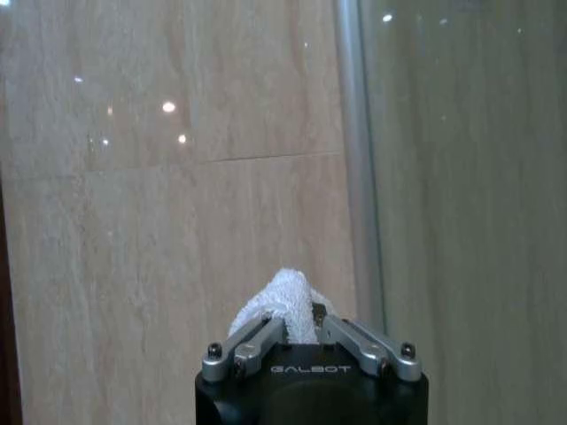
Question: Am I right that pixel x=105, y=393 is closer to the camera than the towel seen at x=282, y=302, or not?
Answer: No.

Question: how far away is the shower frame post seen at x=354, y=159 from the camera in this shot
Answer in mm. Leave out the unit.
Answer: 498

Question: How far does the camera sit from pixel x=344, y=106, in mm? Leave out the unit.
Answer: 513

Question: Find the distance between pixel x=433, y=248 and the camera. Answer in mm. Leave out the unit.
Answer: 541

